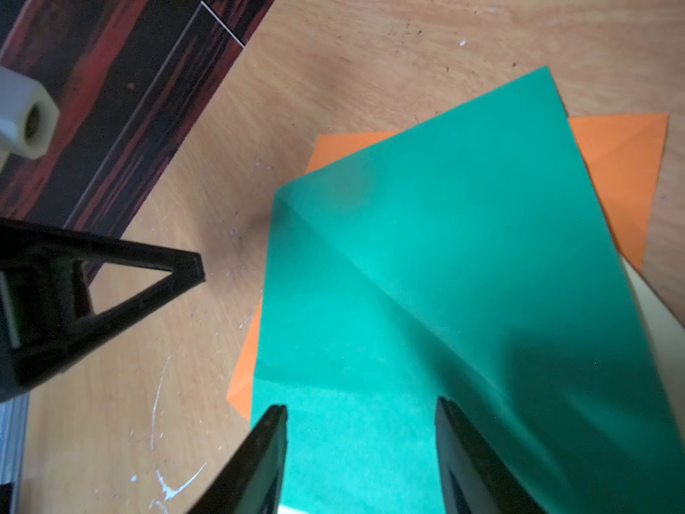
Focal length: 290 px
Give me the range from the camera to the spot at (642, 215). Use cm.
~10.2 centimetres
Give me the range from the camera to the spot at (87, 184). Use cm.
~41.5 centimetres
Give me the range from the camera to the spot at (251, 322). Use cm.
~20.4 centimetres
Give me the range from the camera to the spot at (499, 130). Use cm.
~14.2 centimetres
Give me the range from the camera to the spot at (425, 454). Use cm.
~12.0 centimetres
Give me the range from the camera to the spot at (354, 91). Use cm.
~21.3 centimetres
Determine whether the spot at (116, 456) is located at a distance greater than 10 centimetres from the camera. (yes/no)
Yes
